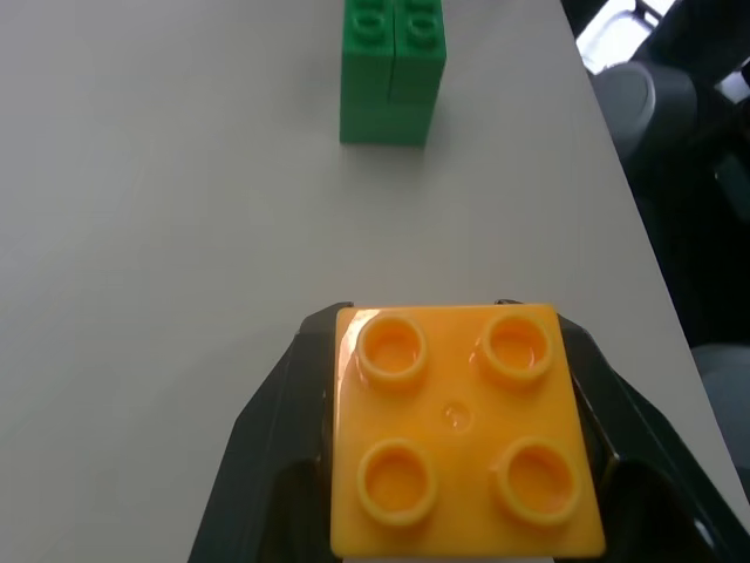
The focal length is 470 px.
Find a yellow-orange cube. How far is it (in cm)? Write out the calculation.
Position in the image: (459, 450)
Opposite edges: (334, 431), (580, 431)
Span in the image = 580 - 334 = 246 px
Real span ≈ 3.3 cm
Distance from the camera = focal length * real span / span in the image = 470 * 3.3 / 246 = 6.3 cm
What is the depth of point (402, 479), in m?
0.06
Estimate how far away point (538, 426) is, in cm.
6.2
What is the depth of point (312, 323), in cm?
8.5
